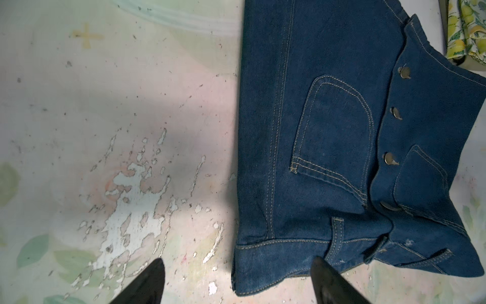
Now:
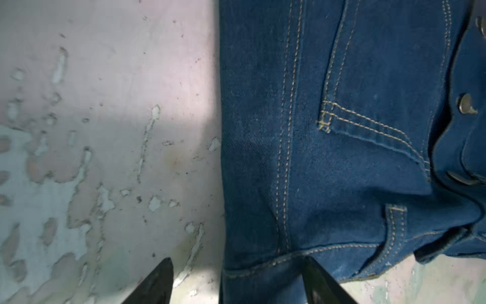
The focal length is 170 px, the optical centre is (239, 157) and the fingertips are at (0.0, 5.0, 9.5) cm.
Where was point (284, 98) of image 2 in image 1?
[271, 155]
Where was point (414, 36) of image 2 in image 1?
[347, 121]
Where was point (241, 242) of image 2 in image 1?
[247, 230]
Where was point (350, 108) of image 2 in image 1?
[308, 160]
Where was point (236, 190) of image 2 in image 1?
[245, 202]
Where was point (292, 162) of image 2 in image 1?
[275, 189]
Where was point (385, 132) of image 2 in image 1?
[329, 174]
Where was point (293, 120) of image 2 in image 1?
[276, 166]
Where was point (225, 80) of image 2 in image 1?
[241, 145]
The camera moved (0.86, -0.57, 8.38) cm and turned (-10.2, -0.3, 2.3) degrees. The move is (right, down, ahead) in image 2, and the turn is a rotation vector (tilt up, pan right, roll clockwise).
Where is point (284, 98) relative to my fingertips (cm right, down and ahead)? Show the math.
Same point in image 1: (271, 155)
Lens distortion: small, but non-square pixels can throw off triangulation
Depth by eye ~ 9.6 cm
Right of the camera ~ 2.6 cm
Down from the camera ~ -3.1 cm
From the fingertips = (right, down, depth) - fingertips = (2.6, -3.1, 9.6) - (0.0, 5.0, 9.5) = (2.6, -8.1, 0.1) cm
Between the fingers? no
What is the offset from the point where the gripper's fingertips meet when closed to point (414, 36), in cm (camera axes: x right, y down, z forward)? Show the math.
Same point in image 1: (347, 121)
Lens distortion: small
Corrected for the turn = (347, 121) rotated by (10.2, 0.3, -2.3) degrees = (352, 83)
Disparity in x = 352 - 414 = -62 px
Pixels from centre = 352 - 239 = 113 px
Depth = (focal length * move right - pixels from centre * move ahead) / disparity = (170 * 0.86 - 113 * 8.38) / (-62) = (146.2 - 946.94) / (-62) = -800.74 / (-62) = 12.9 cm
Right of the camera ~ 13.3 cm
Down from the camera ~ -8.6 cm
From the fingertips = (right, down, depth) - fingertips = (13.3, -8.6, 12.9) - (0.0, 5.0, 9.5) = (13.3, -13.6, 3.4) cm
Between the fingers? no
